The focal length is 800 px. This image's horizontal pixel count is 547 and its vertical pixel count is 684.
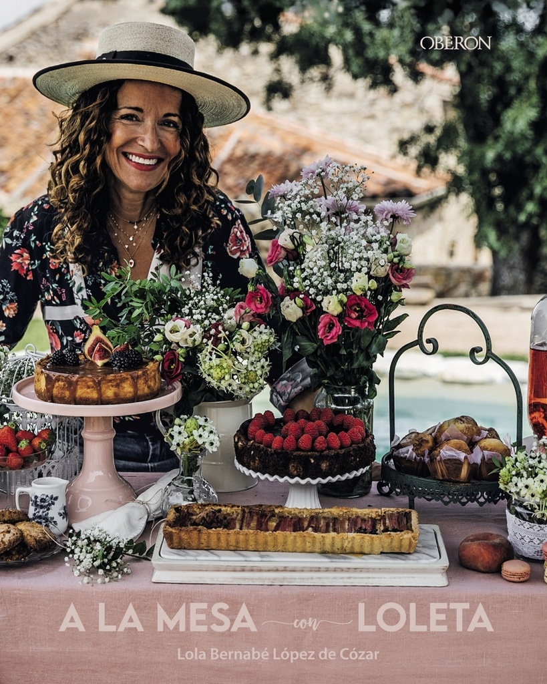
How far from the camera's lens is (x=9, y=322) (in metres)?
2.59

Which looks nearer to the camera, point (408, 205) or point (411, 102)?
point (408, 205)

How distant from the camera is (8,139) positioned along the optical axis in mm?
11844

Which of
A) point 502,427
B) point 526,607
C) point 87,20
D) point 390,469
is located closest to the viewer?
point 526,607

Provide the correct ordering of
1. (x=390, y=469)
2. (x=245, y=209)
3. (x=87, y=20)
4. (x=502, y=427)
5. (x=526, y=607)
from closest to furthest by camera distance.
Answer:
(x=526, y=607) → (x=390, y=469) → (x=502, y=427) → (x=245, y=209) → (x=87, y=20)

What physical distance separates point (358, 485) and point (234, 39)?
10.3 metres

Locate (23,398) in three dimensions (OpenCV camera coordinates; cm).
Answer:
(-57, 13, 182)

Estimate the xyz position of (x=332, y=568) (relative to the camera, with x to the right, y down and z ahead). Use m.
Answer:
(0.12, 0.45, 1.61)

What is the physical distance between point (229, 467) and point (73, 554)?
0.50 m

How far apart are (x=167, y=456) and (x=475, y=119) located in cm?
925

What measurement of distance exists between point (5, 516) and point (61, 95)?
152 centimetres

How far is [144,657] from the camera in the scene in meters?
1.59

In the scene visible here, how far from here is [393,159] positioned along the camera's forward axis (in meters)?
11.6

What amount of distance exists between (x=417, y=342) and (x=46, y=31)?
13122mm

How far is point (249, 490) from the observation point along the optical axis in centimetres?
210

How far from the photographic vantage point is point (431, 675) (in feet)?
5.16

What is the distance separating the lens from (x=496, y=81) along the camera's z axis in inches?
414

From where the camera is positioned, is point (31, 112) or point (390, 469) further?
point (31, 112)

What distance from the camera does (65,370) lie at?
6.08 feet

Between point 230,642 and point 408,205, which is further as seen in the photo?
point 408,205

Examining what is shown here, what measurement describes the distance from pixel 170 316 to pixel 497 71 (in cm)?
947

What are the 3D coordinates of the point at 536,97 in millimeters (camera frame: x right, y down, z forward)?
(3290, -3060, 10047)

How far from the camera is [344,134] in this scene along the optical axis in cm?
1290
